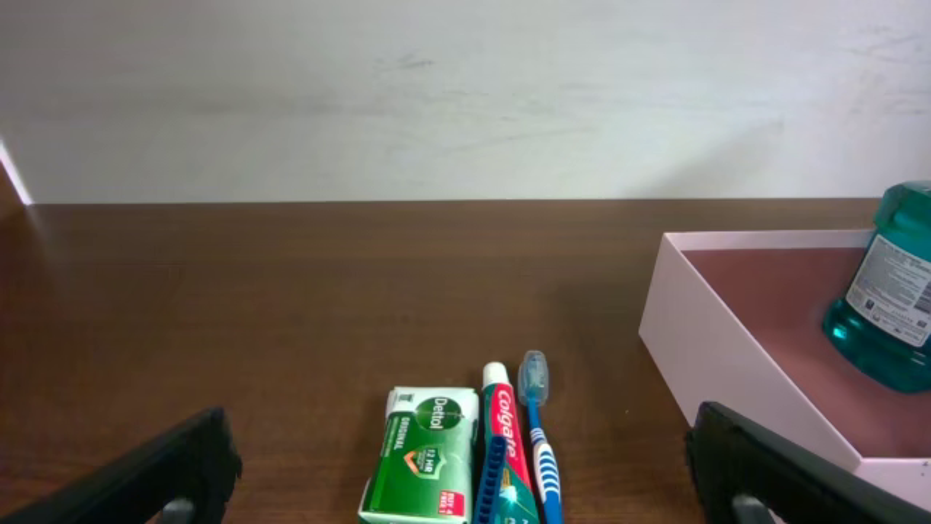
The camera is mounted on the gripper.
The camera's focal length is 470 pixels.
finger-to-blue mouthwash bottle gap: 0.372 m.
